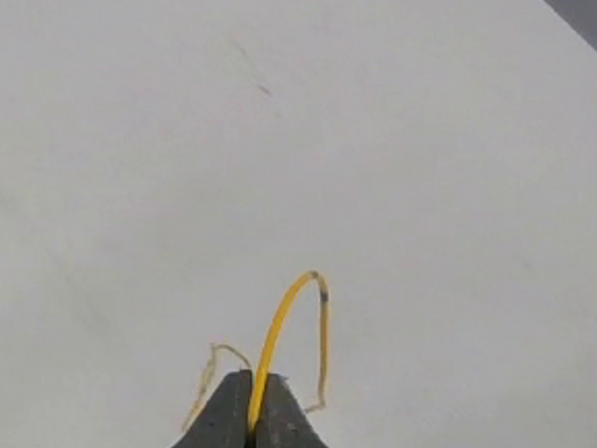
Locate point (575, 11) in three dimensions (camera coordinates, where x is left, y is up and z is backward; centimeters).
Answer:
(-26.9, 20.6, -82.3)

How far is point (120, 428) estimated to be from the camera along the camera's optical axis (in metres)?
0.480

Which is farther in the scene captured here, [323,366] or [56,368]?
[323,366]

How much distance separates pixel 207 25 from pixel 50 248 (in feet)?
0.768

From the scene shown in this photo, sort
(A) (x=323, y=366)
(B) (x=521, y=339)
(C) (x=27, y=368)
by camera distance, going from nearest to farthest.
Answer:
(C) (x=27, y=368)
(A) (x=323, y=366)
(B) (x=521, y=339)

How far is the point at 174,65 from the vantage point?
629 mm

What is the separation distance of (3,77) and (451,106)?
1.142 feet

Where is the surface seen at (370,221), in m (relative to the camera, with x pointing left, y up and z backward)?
(-0.052, 0.000, -0.599)

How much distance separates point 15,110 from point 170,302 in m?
0.183

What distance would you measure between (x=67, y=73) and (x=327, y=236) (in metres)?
0.227

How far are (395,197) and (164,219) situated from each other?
17.5 cm

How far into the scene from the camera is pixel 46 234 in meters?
0.533

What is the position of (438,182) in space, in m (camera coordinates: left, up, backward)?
(-0.107, 0.030, -0.631)

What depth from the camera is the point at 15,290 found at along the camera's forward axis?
50.8 centimetres

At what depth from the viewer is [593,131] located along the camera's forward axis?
2.289 feet

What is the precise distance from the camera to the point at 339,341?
544mm

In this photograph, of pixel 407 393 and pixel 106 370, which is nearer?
pixel 106 370

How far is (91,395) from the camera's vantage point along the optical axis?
0.486m

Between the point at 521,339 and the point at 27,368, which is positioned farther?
the point at 521,339

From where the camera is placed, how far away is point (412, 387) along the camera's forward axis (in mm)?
539

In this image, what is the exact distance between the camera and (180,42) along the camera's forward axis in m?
0.643

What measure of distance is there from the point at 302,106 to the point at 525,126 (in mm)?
189

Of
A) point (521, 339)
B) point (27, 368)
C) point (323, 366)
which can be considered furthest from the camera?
point (521, 339)
